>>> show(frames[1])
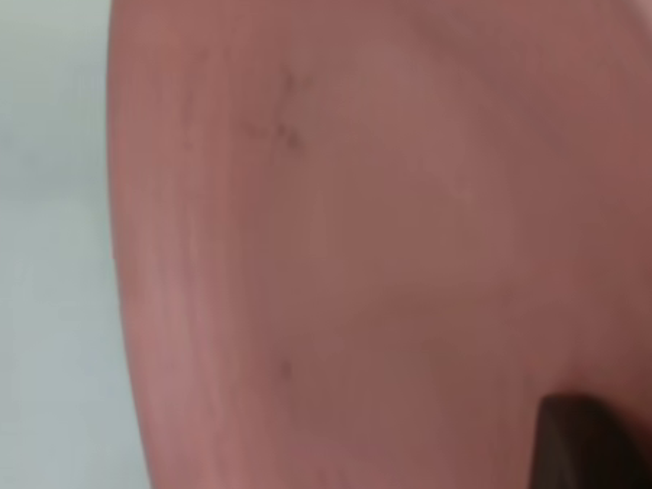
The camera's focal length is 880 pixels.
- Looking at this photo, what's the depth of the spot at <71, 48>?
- Its depth is about 14.0 in.
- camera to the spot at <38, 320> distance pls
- Approximately 13.3 in.
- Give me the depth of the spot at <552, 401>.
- It's about 4.9 in away.
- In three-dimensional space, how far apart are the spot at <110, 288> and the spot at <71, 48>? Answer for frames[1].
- Looks like 3.9 in.
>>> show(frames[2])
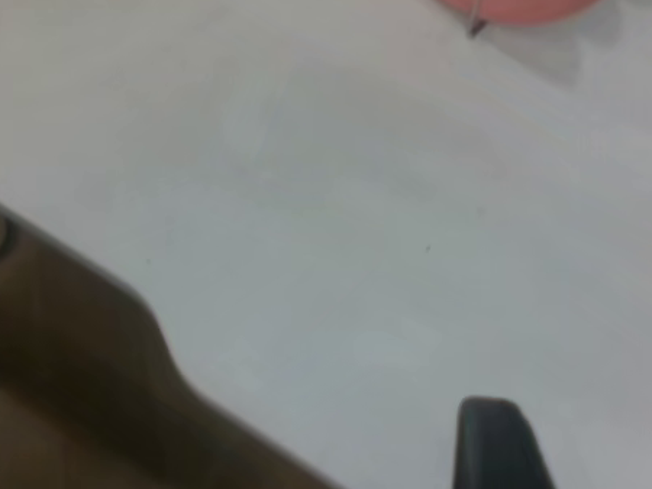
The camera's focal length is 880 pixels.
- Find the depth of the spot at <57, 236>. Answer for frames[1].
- 13.5 in from the camera.
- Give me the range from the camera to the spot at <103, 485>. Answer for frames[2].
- Its depth is about 47.5 in.
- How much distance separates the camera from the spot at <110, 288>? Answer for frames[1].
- That's 13.4 in.
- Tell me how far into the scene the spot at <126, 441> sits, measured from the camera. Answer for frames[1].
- That's 13.0 in.
